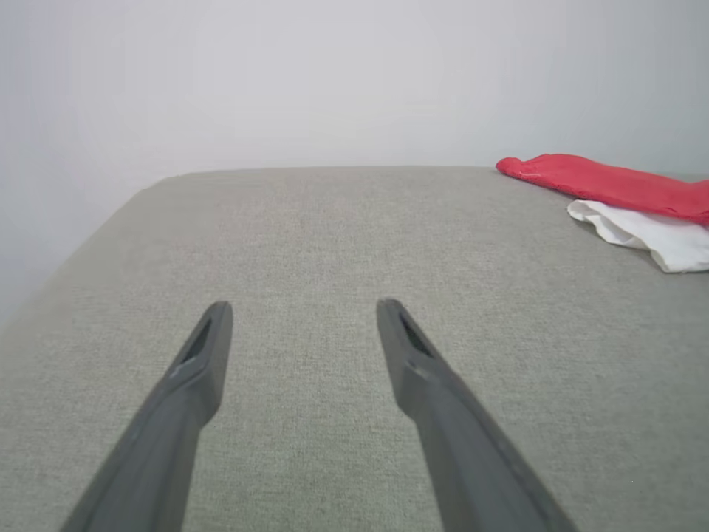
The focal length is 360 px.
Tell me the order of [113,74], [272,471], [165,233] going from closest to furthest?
1. [272,471]
2. [165,233]
3. [113,74]

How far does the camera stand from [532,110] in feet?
2.23

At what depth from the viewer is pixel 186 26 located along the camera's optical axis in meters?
0.55

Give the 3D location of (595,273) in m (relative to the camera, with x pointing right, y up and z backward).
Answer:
(0.193, -0.005, -0.317)

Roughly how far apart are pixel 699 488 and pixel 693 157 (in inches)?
30.91

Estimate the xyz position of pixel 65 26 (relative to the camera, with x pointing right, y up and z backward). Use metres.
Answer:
(-0.482, 0.403, -0.528)

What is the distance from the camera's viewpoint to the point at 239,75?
23.73 inches

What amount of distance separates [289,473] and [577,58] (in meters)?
0.75

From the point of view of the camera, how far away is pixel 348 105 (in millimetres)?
651

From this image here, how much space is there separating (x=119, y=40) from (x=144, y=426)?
2.398 ft

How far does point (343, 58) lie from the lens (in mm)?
604

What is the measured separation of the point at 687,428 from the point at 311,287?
249 millimetres

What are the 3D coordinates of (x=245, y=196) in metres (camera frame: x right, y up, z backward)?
(-0.135, 0.087, -0.439)

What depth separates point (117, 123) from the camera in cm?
62.8

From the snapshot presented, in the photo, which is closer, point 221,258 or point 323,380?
point 323,380

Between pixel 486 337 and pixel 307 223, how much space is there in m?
0.20

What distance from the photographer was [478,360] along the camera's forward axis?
25.1 cm

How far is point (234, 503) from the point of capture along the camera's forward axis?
188mm

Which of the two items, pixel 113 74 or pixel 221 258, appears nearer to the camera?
pixel 221 258

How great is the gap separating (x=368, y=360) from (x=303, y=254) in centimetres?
12.5

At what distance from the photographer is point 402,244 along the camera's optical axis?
0.34 meters

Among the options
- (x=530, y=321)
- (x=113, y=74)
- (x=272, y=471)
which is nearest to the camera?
(x=272, y=471)

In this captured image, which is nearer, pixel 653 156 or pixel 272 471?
pixel 272 471
